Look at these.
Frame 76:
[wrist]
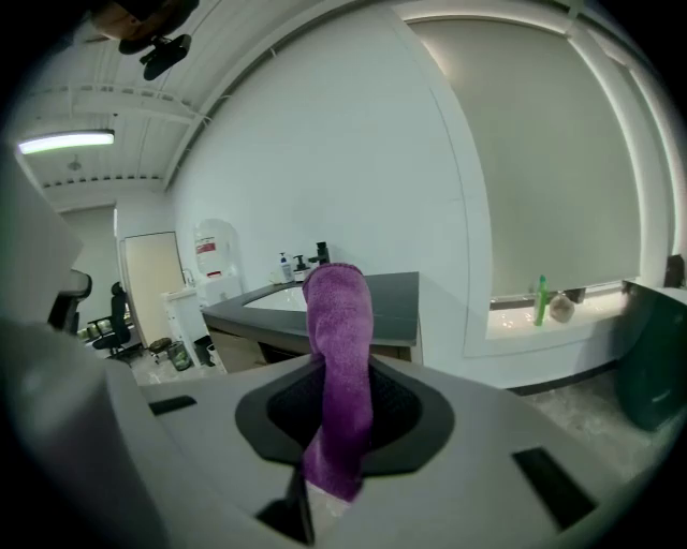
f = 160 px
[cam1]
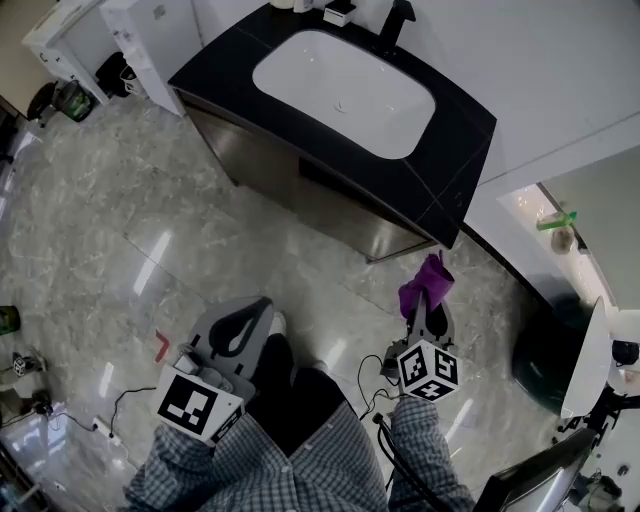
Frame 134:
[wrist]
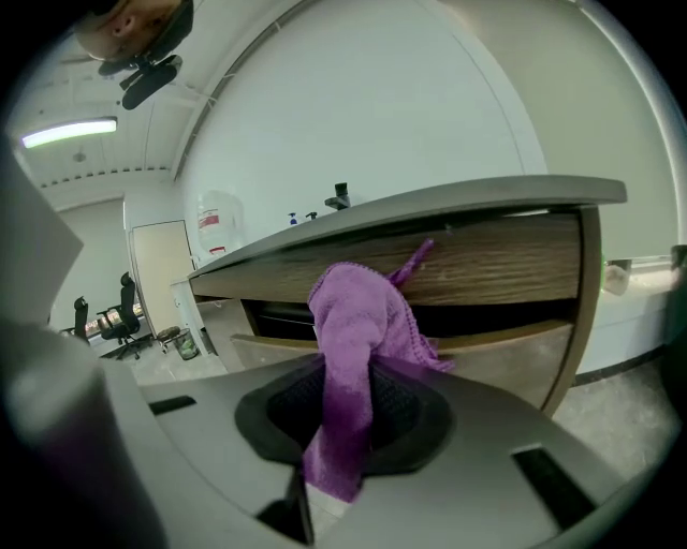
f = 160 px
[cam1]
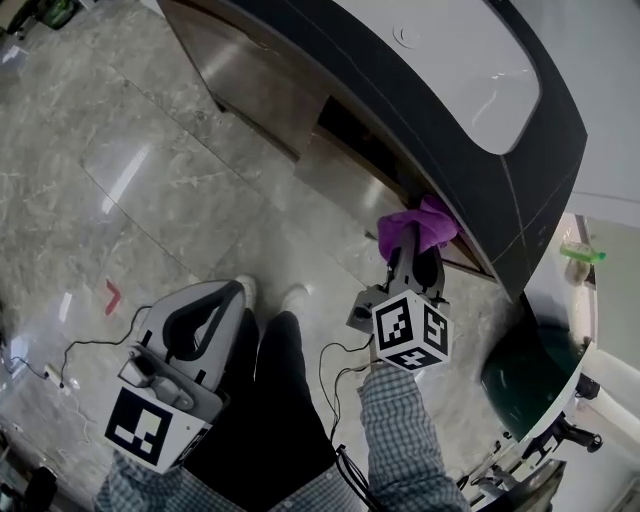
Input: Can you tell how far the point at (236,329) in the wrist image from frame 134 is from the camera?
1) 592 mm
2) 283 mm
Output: 2
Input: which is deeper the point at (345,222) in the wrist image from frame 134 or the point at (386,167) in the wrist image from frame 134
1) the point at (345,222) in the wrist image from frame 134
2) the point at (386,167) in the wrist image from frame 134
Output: 2
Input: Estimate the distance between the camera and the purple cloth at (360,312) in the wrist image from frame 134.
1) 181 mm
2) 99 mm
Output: 2
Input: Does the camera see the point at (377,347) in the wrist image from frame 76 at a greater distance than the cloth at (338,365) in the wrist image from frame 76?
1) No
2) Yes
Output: 2
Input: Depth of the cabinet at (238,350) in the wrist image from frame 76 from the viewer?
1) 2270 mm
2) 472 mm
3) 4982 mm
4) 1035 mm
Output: 2
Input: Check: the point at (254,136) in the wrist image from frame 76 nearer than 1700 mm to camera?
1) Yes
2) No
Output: 1
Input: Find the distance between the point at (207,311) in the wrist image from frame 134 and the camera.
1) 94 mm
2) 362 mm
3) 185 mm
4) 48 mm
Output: 2
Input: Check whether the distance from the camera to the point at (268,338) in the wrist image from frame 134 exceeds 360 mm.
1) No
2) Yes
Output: 1
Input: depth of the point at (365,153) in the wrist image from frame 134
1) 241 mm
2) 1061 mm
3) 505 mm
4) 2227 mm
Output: 3
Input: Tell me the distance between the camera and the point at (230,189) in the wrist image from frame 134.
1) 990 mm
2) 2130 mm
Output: 1
